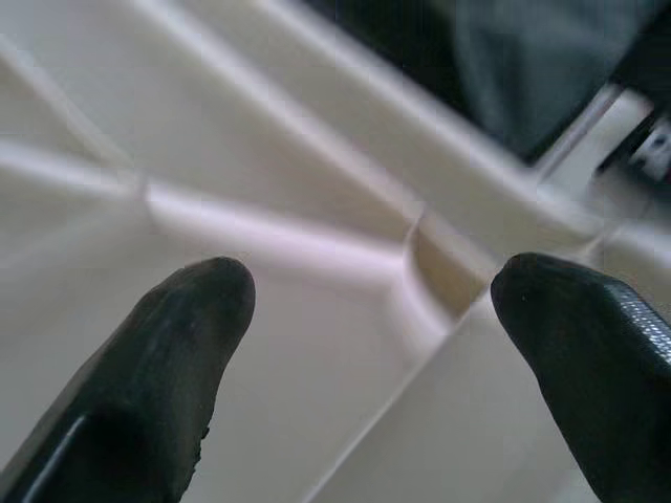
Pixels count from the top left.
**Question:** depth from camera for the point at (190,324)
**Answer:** The point at (190,324) sits 6.9 cm from the camera.

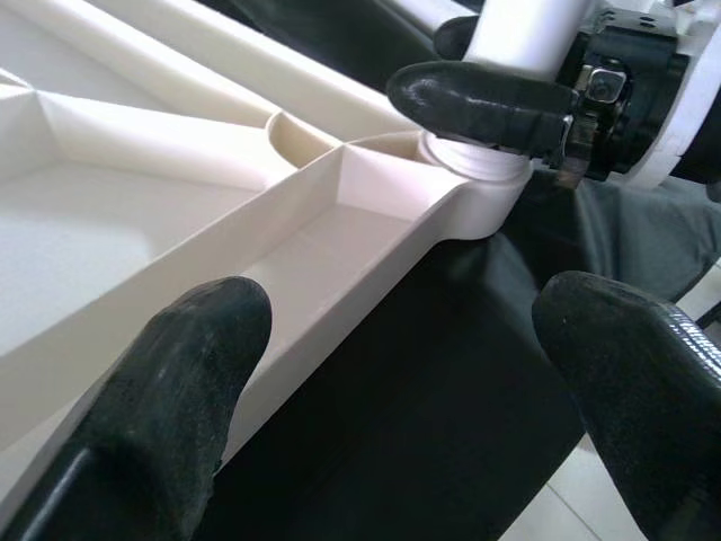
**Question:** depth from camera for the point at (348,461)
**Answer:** The point at (348,461) sits 13.6 cm from the camera.

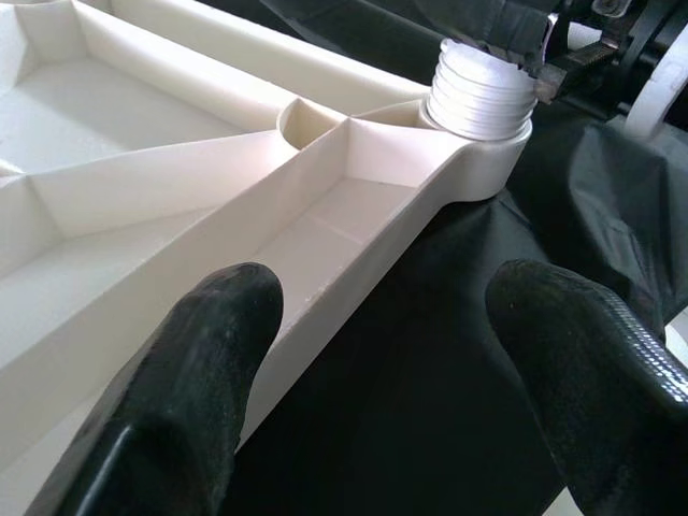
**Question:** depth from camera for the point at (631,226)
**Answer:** The point at (631,226) sits 21.8 cm from the camera.

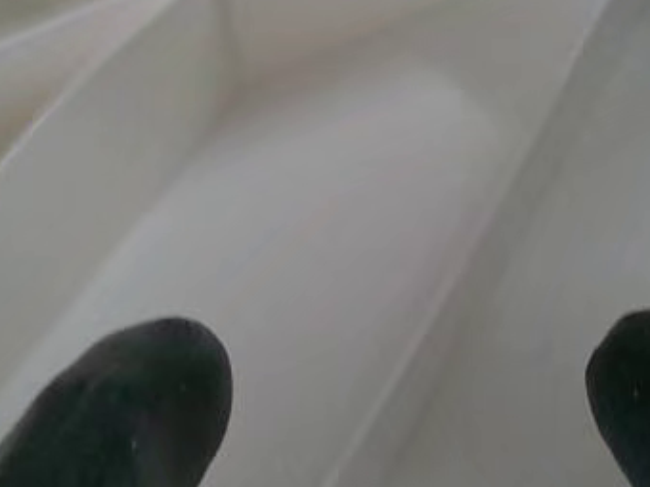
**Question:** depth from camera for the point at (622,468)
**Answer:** The point at (622,468) sits 9.6 cm from the camera.

